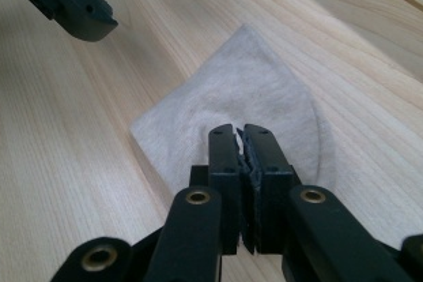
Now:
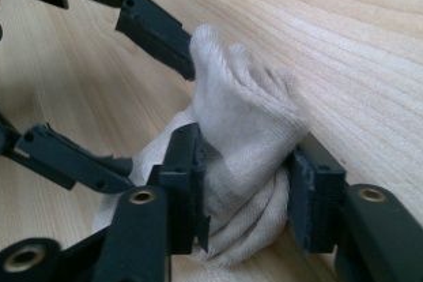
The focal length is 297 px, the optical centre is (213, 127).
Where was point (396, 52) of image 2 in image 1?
[334, 70]
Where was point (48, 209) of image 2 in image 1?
[40, 150]
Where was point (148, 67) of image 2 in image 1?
[142, 43]
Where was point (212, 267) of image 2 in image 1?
hidden
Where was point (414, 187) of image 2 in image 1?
[330, 158]
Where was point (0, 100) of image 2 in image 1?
out of view
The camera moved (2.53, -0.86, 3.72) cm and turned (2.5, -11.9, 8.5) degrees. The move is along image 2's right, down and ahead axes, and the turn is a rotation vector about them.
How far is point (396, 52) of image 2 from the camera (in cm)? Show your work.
In image 1: (334, 70)
Lens distortion: small
With the camera's turn undone = (334, 70) rotated by (-2.5, 11.9, -8.5) degrees = (402, 54)
Disparity in x = 402 − 396 = 6 px, too small to triangulate
Depth ≈ 11.8 cm
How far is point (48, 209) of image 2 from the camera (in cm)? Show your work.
In image 1: (40, 150)
Lens distortion: small
With the camera's turn undone = (40, 150) rotated by (-2.5, 11.9, -8.5) degrees = (119, 179)
Disparity in x = 119 − 48 = 71 px
Pixels from centre = 119 − 213 = -94 px
Depth = (focal length × move right − pixels from centre × move ahead) / disparity = (297 × 2.53 − (-94) × 3.72) / 71 = (751.41 − (-349.68)) / 71 = 1101.09 / 71 = 15.5 cm
